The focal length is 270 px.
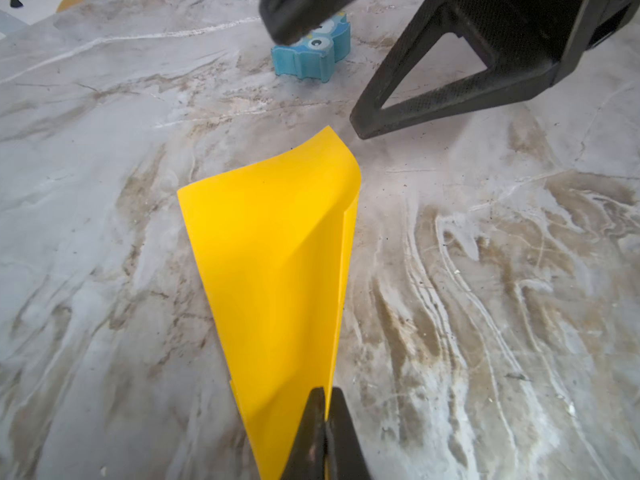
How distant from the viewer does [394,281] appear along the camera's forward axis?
13.5 centimetres

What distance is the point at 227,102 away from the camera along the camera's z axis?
0.223m

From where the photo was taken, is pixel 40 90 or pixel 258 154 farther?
pixel 40 90

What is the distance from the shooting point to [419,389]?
4.33 inches

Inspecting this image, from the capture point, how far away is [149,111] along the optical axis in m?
0.227

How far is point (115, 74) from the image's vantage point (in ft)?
0.856

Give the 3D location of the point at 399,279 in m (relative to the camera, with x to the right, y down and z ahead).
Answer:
(0.041, 0.019, 0.135)

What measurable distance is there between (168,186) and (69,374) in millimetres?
108

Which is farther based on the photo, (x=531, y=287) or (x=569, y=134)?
(x=569, y=134)

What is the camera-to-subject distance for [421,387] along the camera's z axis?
0.110 meters

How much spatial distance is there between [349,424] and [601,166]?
202 mm

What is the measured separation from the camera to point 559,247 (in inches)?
5.32

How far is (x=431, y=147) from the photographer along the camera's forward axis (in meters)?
0.178

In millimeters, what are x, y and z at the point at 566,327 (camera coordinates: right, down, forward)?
(111, 37, 116)

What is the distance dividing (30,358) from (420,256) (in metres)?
0.199

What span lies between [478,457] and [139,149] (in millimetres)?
259

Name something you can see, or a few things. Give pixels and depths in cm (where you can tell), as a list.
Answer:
- small blue cube (311,58): 21.7 cm
- yellow paper (282,258)

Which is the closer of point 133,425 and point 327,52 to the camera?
point 133,425
